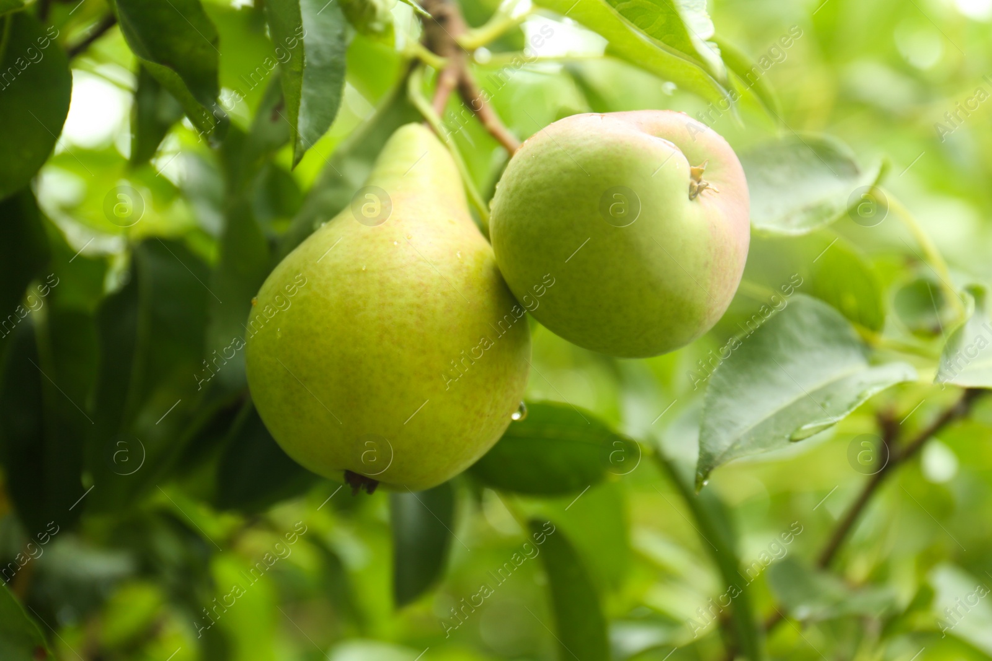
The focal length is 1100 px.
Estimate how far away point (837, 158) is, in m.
0.33
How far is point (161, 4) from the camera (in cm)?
26.9
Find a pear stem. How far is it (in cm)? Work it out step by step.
Position in the image: (449, 144)
Endpoints: (411, 72), (488, 231)
Span in the image = sqrt((488 - 411)^2 + (231 - 72)^2) = 177 px
Actual span ≈ 4.8 cm
Depth = focal length * actual span / span in the image = 1100 * 4.8 / 177 = 29.8 cm
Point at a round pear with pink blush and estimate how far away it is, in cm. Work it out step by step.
Position in the image: (623, 229)
Endpoints: (492, 205), (746, 251)
Span in the image = sqrt((746 - 492)^2 + (251 - 205)^2) = 258 px
Actual span ≈ 5.8 cm
Depth = focal length * actual span / span in the image = 1100 * 5.8 / 258 = 24.7 cm
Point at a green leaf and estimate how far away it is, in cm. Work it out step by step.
Position in the image: (150, 372)
Endpoints: (120, 508), (178, 243)
Span in the image = sqrt((178 - 120)^2 + (508 - 243)^2) = 271 px
Actual span ≈ 8.2 cm
Depth = focal length * actual span / span in the image = 1100 * 8.2 / 271 = 33.3 cm
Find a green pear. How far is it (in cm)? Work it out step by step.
Position in the image: (391, 332)
Endpoints: (364, 484), (426, 130)
Span in the image = sqrt((426 - 364)^2 + (484 - 130)^2) = 359 px
Actual span ≈ 8.2 cm
Depth = focal length * actual span / span in the image = 1100 * 8.2 / 359 = 25.1 cm
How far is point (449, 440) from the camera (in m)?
0.25
